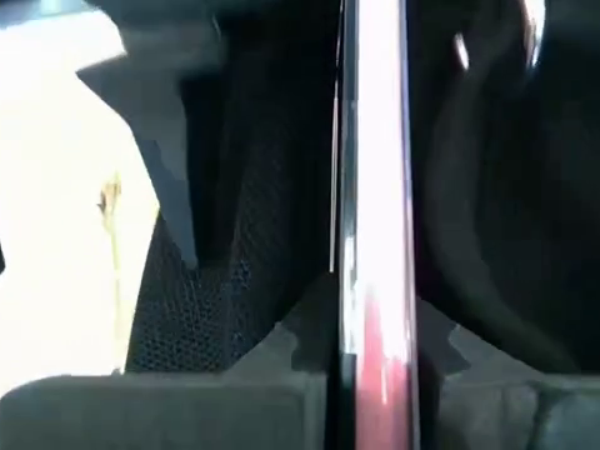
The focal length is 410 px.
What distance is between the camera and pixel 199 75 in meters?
0.098

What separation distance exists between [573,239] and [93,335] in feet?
0.896

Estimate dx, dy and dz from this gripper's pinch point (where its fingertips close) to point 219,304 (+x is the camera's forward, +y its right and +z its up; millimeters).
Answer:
(21, -41, -6)

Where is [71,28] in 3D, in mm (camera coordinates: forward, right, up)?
(263, -145, 125)

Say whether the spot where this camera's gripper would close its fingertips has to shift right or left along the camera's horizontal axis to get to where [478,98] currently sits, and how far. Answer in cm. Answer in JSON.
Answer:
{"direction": "right", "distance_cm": 8.0}

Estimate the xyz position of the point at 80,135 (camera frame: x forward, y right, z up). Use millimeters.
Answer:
(257, -136, 55)

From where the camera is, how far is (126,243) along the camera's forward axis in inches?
9.82

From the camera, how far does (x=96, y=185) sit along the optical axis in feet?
0.833

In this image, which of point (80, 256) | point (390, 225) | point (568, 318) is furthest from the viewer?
point (80, 256)

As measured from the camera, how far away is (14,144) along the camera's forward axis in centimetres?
25.7

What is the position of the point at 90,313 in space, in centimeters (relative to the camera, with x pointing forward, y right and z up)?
(24.6, -12.4, -5.2)

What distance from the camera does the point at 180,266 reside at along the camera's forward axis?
13.4cm

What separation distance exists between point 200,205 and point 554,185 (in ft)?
0.615

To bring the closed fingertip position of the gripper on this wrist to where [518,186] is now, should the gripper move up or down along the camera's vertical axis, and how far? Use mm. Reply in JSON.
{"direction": "up", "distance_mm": 39}

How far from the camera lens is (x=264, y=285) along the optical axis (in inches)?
5.15

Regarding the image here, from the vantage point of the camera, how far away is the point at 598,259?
0.199 m

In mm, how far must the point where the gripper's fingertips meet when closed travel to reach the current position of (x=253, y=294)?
37

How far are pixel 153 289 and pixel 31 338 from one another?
6.48 inches

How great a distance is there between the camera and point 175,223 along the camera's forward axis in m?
0.120

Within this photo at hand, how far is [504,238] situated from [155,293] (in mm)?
167

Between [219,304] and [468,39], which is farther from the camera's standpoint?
[468,39]

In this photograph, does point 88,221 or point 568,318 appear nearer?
point 568,318

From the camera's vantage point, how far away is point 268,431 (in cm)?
3.5

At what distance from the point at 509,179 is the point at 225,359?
17.2 cm

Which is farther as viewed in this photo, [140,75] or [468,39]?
[468,39]

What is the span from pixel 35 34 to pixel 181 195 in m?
0.230

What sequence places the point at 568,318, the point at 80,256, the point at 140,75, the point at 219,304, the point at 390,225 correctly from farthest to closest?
1. the point at 80,256
2. the point at 568,318
3. the point at 219,304
4. the point at 140,75
5. the point at 390,225
